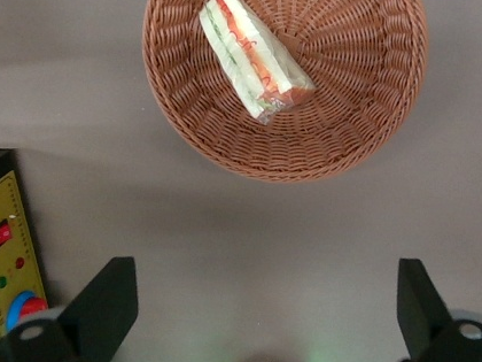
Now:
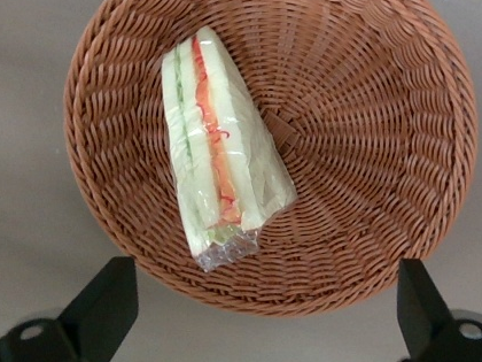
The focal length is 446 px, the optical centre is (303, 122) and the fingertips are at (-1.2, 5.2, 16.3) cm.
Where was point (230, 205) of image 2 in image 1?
[269, 80]
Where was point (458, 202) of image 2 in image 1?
[424, 54]
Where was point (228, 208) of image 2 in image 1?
[268, 82]
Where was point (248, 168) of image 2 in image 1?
[274, 57]
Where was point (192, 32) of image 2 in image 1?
out of view
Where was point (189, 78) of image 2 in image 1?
[220, 19]
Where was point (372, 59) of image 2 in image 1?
out of view
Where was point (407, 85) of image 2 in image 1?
out of view
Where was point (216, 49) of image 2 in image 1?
out of view
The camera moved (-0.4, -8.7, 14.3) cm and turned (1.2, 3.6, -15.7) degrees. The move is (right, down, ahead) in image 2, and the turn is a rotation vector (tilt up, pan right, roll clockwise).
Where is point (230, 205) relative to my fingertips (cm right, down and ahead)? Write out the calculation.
Match in image 1: (269, 80)
Lens distortion: small
Corrected for the turn = (269, 80) rotated by (-1.2, -3.6, 15.7) degrees = (253, 78)
Shift in y = 78 - 205 = -127 px
Pixels from centre = 78 - 122 = -44 px
Depth = (focal length · move down - pixels from centre · move ahead) / shift = (446 · (-8.7) - (-44) · 14.3) / (-127) = (-3880.2 - (-629.2)) / (-127) = -3251 / (-127) = 25.6 cm
Right of the camera = (x - centre x) · depth / focal length = (230 - 303) · 25.6 / 446 = -4.2 cm
Down from the camera = (y - centre y) · depth / focal length = (205 - 122) · 25.6 / 446 = 4.8 cm
From the fingertips = (right, down, depth) - fingertips = (-4.2, 4.8, 25.6) - (-1.2, 5.2, 16.3) = (-3.0, -0.4, 9.3) cm
Would closing now pinch that exact spot? no
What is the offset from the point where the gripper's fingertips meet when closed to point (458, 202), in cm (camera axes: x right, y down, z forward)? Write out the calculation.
Match in image 1: (424, 54)
Lens distortion: small
Corrected for the turn = (424, 54) rotated by (-1.2, -3.6, 15.7) degrees = (407, 95)
Shift in y = 95 - 202 = -107 px
Pixels from centre = 95 - 122 = -27 px
Depth = (focal length · move down - pixels from centre · move ahead) / shift = (446 · (-8.7) - (-27) · 14.3) / (-107) = (-3880.2 - (-386.1)) / (-107) = -3494.1 / (-107) = 32.7 cm
Right of the camera = (x - centre x) · depth / focal length = (458 - 303) · 32.7 / 446 = 11.4 cm
Down from the camera = (y - centre y) · depth / focal length = (202 - 122) · 32.7 / 446 = 5.9 cm
From the fingertips = (right, down, depth) - fingertips = (11.4, 5.9, 32.7) - (-1.2, 5.2, 16.3) = (12.6, 0.7, 16.4) cm
Would closing now pinch that exact spot? no
